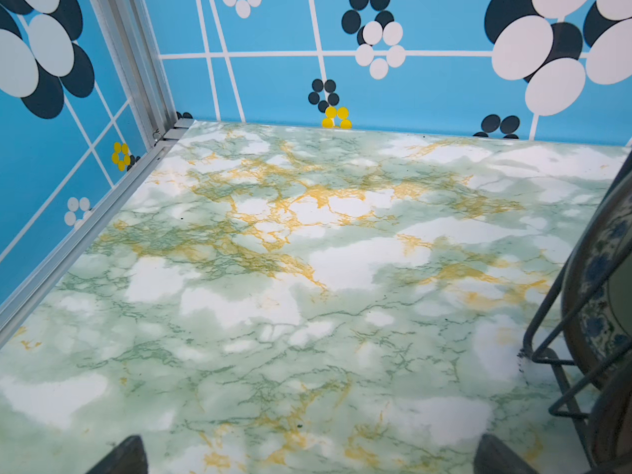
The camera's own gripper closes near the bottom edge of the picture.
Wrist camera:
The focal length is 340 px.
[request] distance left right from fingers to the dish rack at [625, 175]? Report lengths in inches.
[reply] right: 5.3
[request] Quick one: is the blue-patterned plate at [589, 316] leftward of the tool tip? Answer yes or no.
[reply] No.
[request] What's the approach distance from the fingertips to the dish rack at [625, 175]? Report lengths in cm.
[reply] 7.7
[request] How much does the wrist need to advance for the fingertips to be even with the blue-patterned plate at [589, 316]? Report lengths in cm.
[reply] 6.7
